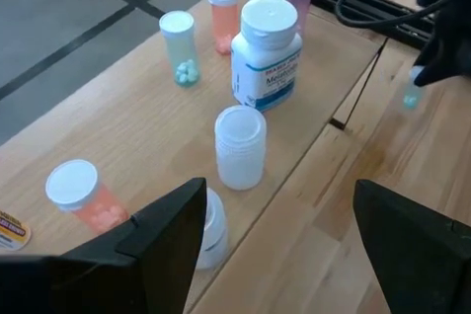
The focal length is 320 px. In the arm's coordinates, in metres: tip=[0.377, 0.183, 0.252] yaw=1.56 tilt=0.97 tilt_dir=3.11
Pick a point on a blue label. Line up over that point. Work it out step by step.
Blue label: at (277, 81)
Going straight down, the gripper lands at: (261, 309)
Error right in the picture ≈ 0.008 m
Error up in the picture ≈ 0.137 m
Picture right, in the arm's axes = (cos(yaw), sin(yaw)) = (cos(1.56), sin(1.56)) = (0.011, 1.000)
Picture up, in the arm's axes = (-sin(yaw), cos(yaw)) = (-1.000, 0.011)
Move = error right × picture right + error up × picture up = 0.008 × (0.011, 1.000) + 0.137 × (-1.000, 0.011) = (-0.137, 0.010) m
Target = tip + move = (0.377, 0.183) + (-0.137, 0.010) = (0.240, 0.193) m
Length of the move = √((-0.137)² + 0.010²) = 0.137 m
Lined up before moving (within 0.02 m)? 0.137 ≥ 0.02, so no
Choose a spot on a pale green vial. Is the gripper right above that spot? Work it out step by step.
Pale green vial: at (179, 45)
Going straight down, the gripper lands at: (261, 309)
Error right in the picture ≈ -0.072 m
Error up in the picture ≈ 0.162 m
Picture right, in the arm's axes = (cos(yaw), sin(yaw)) = (cos(1.56), sin(1.56)) = (0.011, 1.000)
Picture up, in the arm's axes = (-sin(yaw), cos(yaw)) = (-1.000, 0.011)
Move = error right × picture right + error up × picture up = -0.072 × (0.011, 1.000) + 0.162 × (-1.000, 0.011) = (-0.163, -0.070) m
Target = tip + move = (0.377, 0.183) + (-0.163, -0.070) = (0.214, 0.113) m
Length of the move = √((-0.163)² + (-0.070)²) = 0.177 m
Lined up (within 0.02 m)? 0.177 ≥ 0.02, so no
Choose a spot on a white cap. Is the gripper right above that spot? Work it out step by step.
White cap: at (240, 123)
Going straight down, the gripper lands at: (261, 309)
Error right in the picture ≈ -0.020 m
Error up in the picture ≈ 0.074 m
Picture right, in the arm's axes = (cos(yaw), sin(yaw)) = (cos(1.56), sin(1.56)) = (0.011, 1.000)
Picture up, in the arm's axes = (-sin(yaw), cos(yaw)) = (-1.000, 0.011)
Move = error right × picture right + error up × picture up = -0.020 × (0.011, 1.000) + 0.074 × (-1.000, 0.011) = (-0.074, -0.019) m
Target = tip + move = (0.377, 0.183) + (-0.074, -0.019) = (0.303, 0.164) m
Length of the move = √((-0.074)² + (-0.019)²) = 0.076 m
Lined up (within 0.02 m)? 0.076 ≥ 0.02, so no
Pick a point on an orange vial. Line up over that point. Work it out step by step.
Orange vial: at (223, 16)
Going straight down, the gripper lands at: (261, 309)
Error right in the picture ≈ -0.038 m
Error up in the picture ≈ 0.204 m
Picture right, in the arm's axes = (cos(yaw), sin(yaw)) = (cos(1.56), sin(1.56)) = (0.011, 1.000)
Picture up, in the arm's axes = (-sin(yaw), cos(yaw)) = (-1.000, 0.011)
Move = error right × picture right + error up × picture up = -0.038 × (0.011, 1.000) + 0.204 × (-1.000, 0.011) = (-0.204, -0.036) m
Target = tip + move = (0.377, 0.183) + (-0.204, -0.036) = (0.173, 0.147) m
Length of the move = √((-0.204)² + (-0.036)²) = 0.207 m
Lined up before moving (within 0.02 m)? 0.207 ≥ 0.02, so no
